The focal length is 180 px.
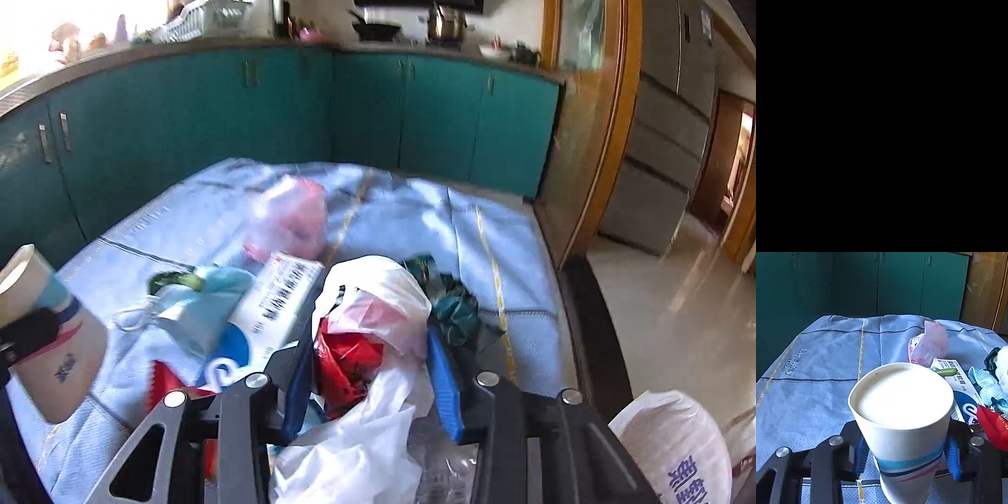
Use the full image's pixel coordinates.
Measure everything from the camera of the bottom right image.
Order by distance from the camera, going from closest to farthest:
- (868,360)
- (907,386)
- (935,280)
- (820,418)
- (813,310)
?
1. (907,386)
2. (820,418)
3. (868,360)
4. (813,310)
5. (935,280)

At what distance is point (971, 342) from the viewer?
0.391 metres

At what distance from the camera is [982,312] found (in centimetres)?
122.5

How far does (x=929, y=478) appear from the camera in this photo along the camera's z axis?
96 mm

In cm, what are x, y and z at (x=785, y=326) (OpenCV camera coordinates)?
(-52.1, -25.7, 84.5)

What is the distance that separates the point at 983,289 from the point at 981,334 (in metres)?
1.101

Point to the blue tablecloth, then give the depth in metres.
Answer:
(793, 384), 0.269 metres

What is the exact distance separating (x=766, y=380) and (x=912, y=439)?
0.286 m

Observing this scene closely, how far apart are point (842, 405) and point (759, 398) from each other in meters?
0.136

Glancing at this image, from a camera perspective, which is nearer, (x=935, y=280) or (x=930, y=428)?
(x=930, y=428)

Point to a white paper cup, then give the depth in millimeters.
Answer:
(901,408), 87 millimeters

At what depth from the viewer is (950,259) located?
1.327 meters

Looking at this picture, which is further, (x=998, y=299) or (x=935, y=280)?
(x=935, y=280)

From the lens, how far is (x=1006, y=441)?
0.139 m

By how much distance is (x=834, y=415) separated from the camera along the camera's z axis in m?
0.225

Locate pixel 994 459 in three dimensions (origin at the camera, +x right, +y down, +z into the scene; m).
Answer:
(0.045, 0.036, 0.060)

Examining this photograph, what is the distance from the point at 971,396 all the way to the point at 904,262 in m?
1.571

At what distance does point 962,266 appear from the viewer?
1352mm

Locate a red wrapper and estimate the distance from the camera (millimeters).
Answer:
(996, 428), 149 millimeters

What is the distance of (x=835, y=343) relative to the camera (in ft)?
1.221
